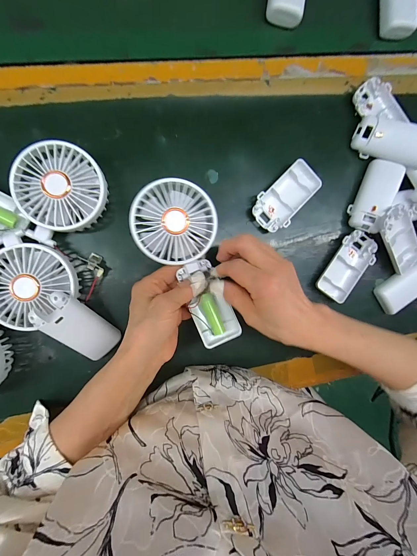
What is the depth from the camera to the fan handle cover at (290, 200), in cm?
32.8
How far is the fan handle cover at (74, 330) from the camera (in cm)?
27.6
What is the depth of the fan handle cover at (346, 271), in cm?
34.6
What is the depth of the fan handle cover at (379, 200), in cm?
33.7
